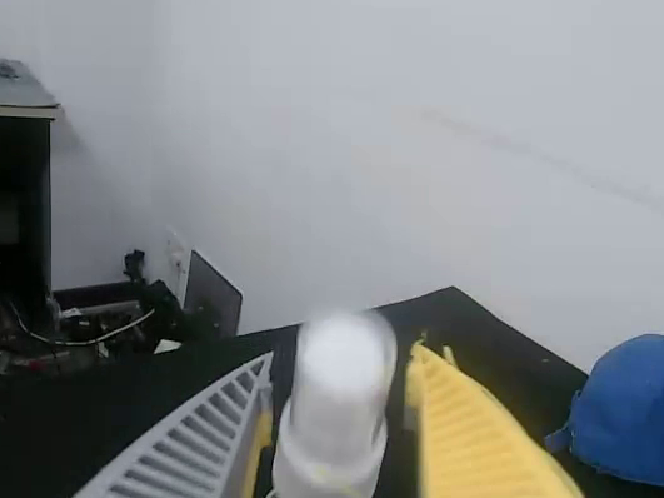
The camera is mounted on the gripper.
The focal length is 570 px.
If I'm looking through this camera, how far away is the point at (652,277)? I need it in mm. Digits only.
667

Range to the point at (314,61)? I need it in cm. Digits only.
108.0

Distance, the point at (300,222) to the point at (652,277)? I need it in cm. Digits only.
67.9

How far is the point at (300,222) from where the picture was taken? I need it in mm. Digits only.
1175

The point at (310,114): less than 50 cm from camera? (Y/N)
N

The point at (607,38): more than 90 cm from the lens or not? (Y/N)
N

